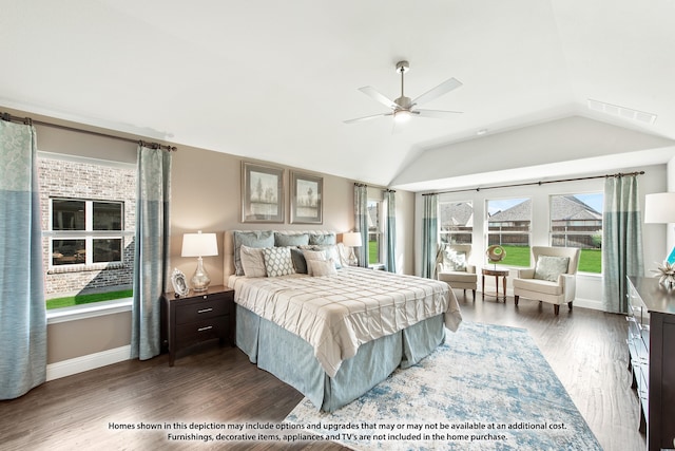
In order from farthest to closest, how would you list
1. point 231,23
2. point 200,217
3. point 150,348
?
point 200,217 → point 150,348 → point 231,23

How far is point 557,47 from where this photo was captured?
7.63ft

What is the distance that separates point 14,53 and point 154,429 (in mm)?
2940

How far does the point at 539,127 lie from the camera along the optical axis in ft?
13.4

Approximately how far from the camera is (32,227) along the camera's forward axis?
90.4 inches

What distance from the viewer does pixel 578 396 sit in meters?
2.23

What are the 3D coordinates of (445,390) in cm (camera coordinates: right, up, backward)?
(93, -142, -232)

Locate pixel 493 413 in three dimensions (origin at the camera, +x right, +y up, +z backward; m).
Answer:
(1.17, -1.41, -2.03)

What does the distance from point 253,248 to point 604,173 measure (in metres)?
5.94

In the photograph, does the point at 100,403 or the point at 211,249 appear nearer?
the point at 100,403

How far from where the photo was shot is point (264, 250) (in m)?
3.44

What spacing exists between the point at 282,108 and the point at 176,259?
7.41ft

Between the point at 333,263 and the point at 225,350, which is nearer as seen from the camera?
the point at 225,350

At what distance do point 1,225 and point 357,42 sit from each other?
3.27 meters

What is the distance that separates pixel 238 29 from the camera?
2131 mm

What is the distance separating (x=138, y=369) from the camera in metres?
2.67

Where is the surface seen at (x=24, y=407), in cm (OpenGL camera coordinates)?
(-243, -141, -209)

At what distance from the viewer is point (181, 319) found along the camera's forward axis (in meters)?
2.76

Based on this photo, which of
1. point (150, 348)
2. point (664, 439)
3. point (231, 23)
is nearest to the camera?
point (664, 439)

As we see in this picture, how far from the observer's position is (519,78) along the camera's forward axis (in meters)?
2.88

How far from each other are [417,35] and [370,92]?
0.59 metres

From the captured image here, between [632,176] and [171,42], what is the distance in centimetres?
648

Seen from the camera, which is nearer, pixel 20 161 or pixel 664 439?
pixel 664 439
